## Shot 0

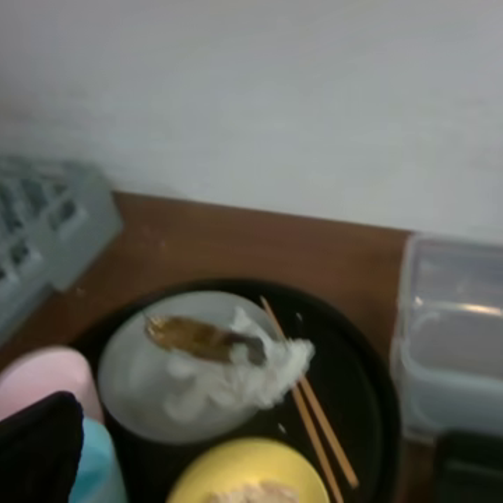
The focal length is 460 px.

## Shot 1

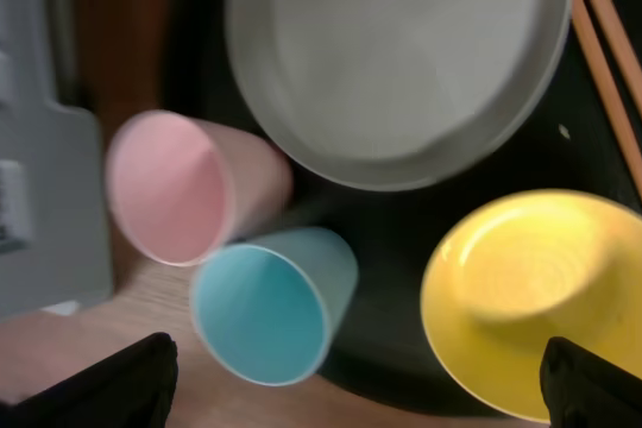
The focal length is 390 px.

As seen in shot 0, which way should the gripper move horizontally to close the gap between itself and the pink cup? left
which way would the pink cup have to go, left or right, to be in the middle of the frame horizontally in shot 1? right
